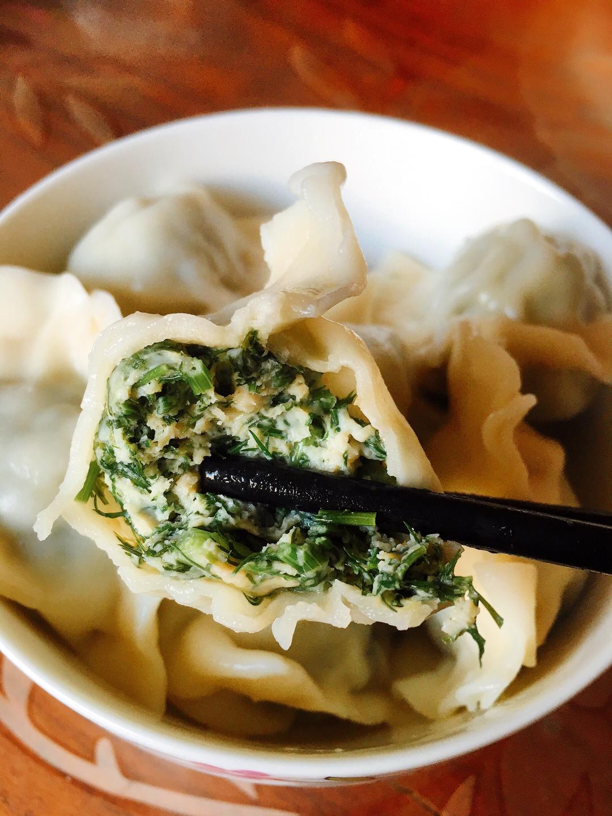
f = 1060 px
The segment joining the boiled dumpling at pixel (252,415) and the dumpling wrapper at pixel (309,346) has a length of 1.2 cm.
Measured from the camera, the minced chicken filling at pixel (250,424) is 13.8 cm away.
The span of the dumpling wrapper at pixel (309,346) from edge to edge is 6.1 cm.
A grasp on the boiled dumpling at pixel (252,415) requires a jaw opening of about 5.9 cm.
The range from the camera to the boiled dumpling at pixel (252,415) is 13.7 cm.
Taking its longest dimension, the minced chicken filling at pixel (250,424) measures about 5.4 cm.
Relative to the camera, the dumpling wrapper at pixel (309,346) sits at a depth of 13.8 cm.
